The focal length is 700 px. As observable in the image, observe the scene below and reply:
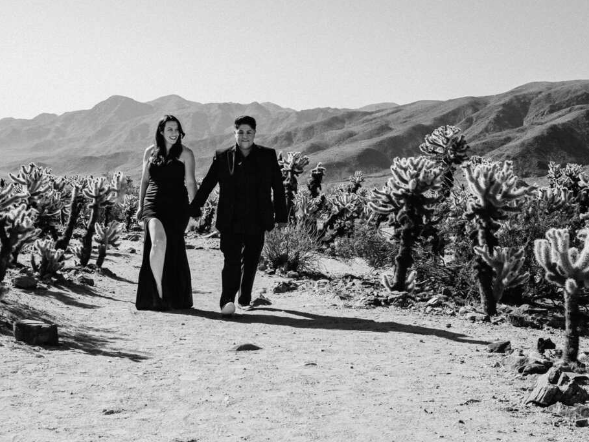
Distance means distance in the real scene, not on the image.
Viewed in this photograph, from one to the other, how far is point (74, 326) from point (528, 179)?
1962 inches

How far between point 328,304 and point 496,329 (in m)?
2.30

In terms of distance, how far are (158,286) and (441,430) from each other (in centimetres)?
445

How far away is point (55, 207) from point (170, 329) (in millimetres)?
5810

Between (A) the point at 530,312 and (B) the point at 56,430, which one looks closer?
(B) the point at 56,430

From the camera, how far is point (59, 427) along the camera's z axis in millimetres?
4024

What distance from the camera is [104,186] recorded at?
11291 millimetres

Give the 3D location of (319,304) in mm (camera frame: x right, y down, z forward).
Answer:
(313, 1079, 9271)

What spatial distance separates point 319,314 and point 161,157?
263cm

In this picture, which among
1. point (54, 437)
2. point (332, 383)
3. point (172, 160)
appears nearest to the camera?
point (54, 437)

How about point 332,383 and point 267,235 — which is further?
point 267,235

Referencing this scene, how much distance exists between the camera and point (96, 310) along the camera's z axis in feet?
26.6

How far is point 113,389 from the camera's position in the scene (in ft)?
16.0

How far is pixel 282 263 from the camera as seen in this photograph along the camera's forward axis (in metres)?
13.0

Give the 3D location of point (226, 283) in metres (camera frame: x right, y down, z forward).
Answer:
(-0.79, 0.72, 8.14)

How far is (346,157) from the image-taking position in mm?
78068

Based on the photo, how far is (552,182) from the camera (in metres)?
21.9

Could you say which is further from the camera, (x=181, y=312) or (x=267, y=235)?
(x=267, y=235)

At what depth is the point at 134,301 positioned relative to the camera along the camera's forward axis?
9.16m

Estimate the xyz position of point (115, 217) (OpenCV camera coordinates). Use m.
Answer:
(-6.07, -0.11, 23.34)

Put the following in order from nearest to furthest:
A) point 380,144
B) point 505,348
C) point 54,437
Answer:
point 54,437 → point 505,348 → point 380,144

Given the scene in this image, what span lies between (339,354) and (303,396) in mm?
1376

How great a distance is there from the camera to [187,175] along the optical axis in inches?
312
